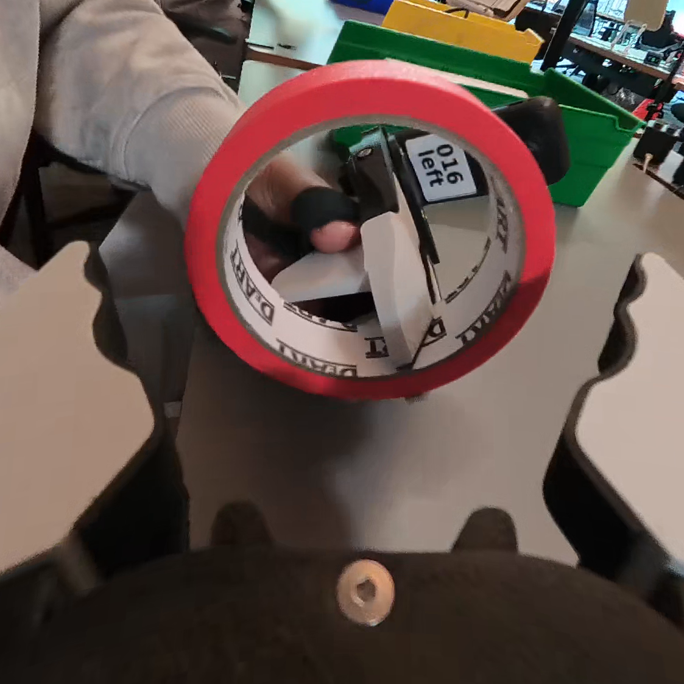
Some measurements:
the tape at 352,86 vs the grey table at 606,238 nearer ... the tape
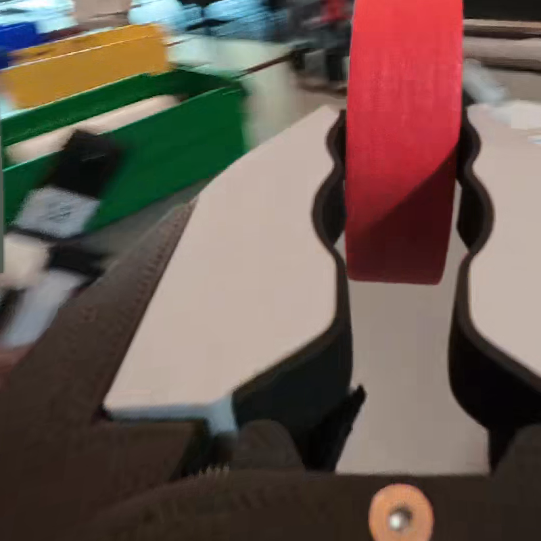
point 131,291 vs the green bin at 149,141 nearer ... point 131,291
